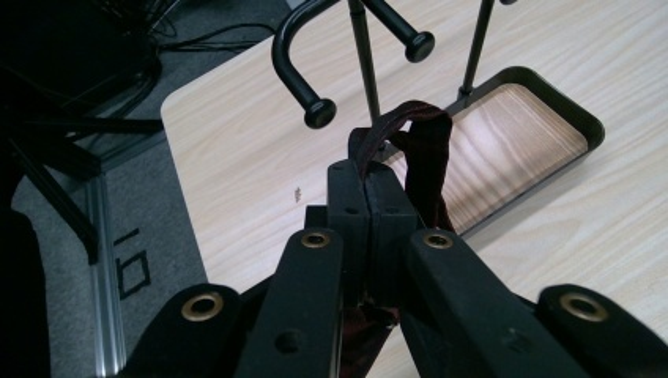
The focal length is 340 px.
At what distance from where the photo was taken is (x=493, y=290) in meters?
0.06

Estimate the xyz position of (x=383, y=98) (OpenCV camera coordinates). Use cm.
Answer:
(5.1, -9.4, 35.3)

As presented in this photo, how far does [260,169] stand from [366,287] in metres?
0.28

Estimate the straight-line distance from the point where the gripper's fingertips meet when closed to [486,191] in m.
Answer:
0.21

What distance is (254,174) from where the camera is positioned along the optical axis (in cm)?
35.5

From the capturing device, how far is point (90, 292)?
1072mm

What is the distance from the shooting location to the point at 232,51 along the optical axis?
1.35 m

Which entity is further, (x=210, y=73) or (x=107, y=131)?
(x=107, y=131)

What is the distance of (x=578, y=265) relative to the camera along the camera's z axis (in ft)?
0.83

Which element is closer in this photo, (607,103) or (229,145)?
(607,103)

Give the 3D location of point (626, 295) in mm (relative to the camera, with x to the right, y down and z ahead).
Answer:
(206, 75, 239)

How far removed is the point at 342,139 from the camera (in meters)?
0.35

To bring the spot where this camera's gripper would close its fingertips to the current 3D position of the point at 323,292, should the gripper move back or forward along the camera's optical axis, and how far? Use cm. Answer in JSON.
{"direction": "back", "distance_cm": 5.1}

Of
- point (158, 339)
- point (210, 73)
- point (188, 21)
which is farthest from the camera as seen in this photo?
point (188, 21)

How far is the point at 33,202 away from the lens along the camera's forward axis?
50.42 inches

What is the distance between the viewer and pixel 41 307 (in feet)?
3.55

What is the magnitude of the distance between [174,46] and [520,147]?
1.52 m

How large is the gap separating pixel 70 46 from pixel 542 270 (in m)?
1.48

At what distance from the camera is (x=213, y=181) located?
36.4cm

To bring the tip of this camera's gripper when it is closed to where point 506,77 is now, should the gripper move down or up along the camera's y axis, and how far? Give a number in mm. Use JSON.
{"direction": "up", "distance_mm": 103}

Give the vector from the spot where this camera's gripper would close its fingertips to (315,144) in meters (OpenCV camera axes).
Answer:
(-0.029, -0.048, 0.240)

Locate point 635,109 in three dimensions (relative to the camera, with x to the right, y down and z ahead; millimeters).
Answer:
(256, -68, 288)

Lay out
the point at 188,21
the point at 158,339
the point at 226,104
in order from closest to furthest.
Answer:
1. the point at 158,339
2. the point at 226,104
3. the point at 188,21

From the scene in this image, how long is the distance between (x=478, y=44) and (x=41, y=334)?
1390mm

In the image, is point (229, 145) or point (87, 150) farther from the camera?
point (87, 150)

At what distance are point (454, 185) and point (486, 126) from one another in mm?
63

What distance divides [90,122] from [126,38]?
14.05 inches
